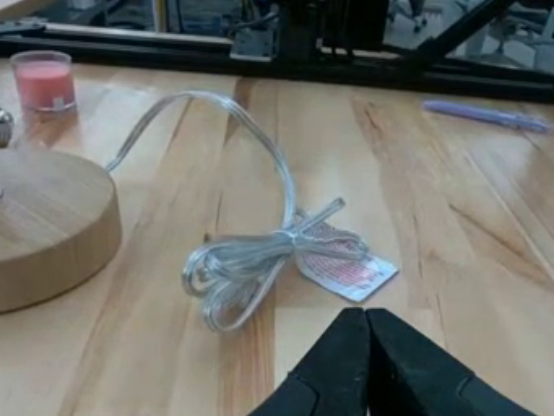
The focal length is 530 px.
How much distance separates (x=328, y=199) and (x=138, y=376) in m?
0.210

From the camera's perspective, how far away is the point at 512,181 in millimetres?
458

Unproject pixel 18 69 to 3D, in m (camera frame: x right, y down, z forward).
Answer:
(-0.232, -0.125, 0.501)

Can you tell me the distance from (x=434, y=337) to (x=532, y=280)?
0.099 meters

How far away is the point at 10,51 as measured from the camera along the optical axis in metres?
0.647

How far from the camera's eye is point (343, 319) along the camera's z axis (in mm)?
97

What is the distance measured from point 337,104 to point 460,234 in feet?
0.857

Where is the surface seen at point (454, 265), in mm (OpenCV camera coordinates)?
(118, 38, 340)

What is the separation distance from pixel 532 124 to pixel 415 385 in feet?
1.942

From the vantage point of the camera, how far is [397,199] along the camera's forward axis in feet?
1.362

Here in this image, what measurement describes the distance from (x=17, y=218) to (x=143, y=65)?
1.282 feet

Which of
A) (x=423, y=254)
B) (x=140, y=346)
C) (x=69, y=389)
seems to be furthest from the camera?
(x=423, y=254)

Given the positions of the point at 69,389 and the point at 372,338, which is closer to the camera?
the point at 372,338

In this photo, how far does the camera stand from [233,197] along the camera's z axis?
0.395 meters

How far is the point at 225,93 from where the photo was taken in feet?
1.949

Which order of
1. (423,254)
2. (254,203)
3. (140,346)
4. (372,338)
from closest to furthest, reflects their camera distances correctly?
(372,338)
(140,346)
(423,254)
(254,203)

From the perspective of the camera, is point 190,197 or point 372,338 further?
point 190,197

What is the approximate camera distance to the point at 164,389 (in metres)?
0.241

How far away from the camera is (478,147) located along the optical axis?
52.0 cm

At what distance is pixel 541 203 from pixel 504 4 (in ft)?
1.083

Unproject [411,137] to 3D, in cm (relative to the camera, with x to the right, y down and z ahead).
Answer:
(13.7, -7.1, 52.8)

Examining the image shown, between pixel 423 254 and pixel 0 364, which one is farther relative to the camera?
pixel 423 254

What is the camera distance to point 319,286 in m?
0.311
